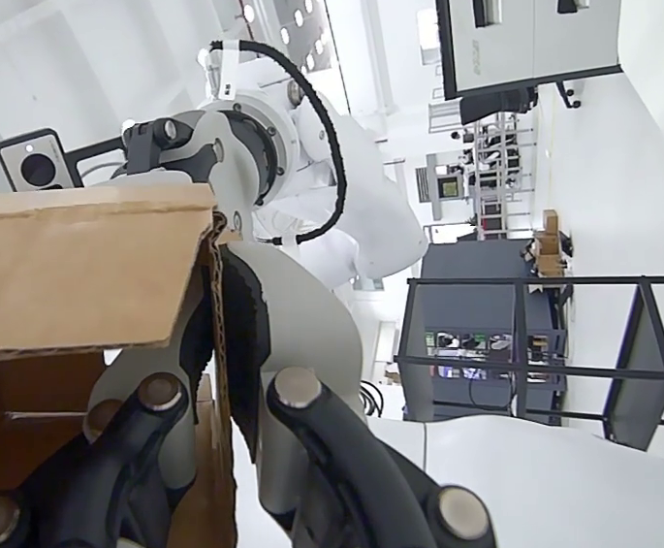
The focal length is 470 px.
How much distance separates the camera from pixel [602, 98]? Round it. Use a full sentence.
Pixel [602, 98] appears at a camera distance of 13 feet.
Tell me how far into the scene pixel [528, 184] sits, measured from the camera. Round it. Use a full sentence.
The camera is separated from pixel [528, 184] by 22 feet.
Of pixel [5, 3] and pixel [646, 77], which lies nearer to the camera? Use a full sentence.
Between pixel [5, 3] and pixel [646, 77], the one more in the foreground is pixel [646, 77].
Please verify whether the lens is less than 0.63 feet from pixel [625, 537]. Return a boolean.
false
